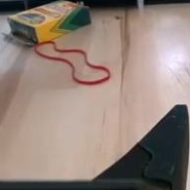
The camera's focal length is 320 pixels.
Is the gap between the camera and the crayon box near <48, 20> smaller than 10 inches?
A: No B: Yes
A
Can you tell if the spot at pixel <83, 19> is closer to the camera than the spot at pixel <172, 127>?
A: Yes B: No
B
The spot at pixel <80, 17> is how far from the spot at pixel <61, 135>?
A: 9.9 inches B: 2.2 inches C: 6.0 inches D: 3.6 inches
A
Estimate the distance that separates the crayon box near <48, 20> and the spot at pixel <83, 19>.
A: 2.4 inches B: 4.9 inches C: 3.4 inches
A
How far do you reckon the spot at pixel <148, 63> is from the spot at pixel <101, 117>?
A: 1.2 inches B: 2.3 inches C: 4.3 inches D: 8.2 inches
C
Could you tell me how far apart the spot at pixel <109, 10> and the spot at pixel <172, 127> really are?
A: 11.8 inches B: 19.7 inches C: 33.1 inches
B
